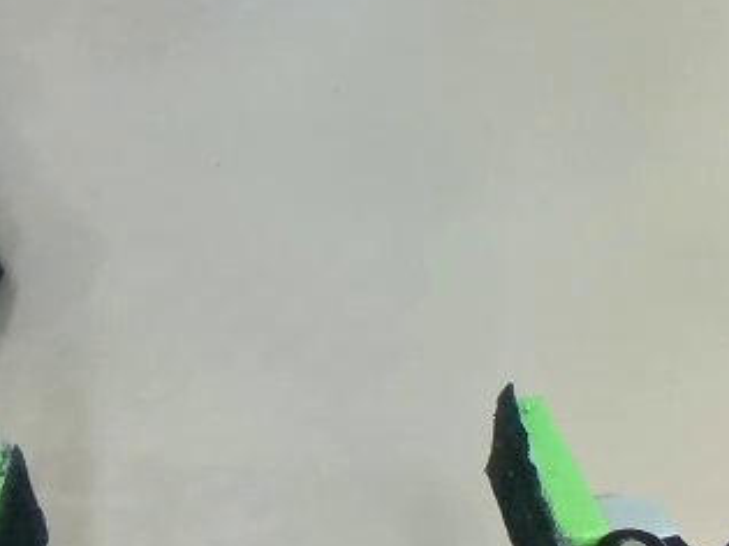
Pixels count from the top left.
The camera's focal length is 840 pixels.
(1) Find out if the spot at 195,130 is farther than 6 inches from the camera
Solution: yes
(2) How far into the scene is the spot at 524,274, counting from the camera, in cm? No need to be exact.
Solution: It's roughly 31 centimeters from the lens.
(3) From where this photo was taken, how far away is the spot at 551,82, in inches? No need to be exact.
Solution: Its depth is about 12 inches.
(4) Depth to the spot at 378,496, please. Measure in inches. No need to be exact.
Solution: Looks like 12 inches.
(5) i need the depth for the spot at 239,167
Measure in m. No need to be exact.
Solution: Its depth is about 0.30 meters.
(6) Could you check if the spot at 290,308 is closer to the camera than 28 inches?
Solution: yes
